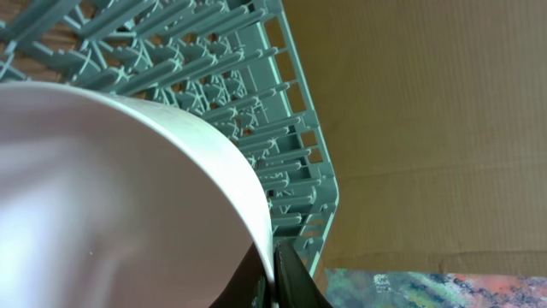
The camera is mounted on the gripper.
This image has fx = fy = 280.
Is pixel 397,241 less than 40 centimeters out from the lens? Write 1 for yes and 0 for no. 0
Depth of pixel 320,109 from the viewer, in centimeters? 49.5 centimeters.
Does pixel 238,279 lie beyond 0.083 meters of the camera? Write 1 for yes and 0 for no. 0
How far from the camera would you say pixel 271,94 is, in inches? Pixel 271,94 sits about 16.1 inches away.
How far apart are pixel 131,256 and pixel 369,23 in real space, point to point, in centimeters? Looks like 43.8 centimeters.
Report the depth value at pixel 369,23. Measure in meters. That's 0.422 meters.
